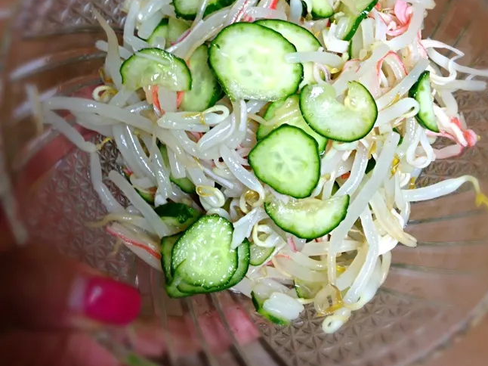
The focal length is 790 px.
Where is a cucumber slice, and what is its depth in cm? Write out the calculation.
Location: (254, 63)
Endpoints: (212, 41), (298, 86)
Apparent span = √((298 - 212)² + (86 - 41)²) = 97 px
Physical span ≈ 3.2 cm
Distance = focal length · physical span / apparent span = 790 · 3.2 / 97 = 26.1 cm
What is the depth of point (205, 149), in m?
0.271
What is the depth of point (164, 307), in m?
0.275
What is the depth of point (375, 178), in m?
0.272
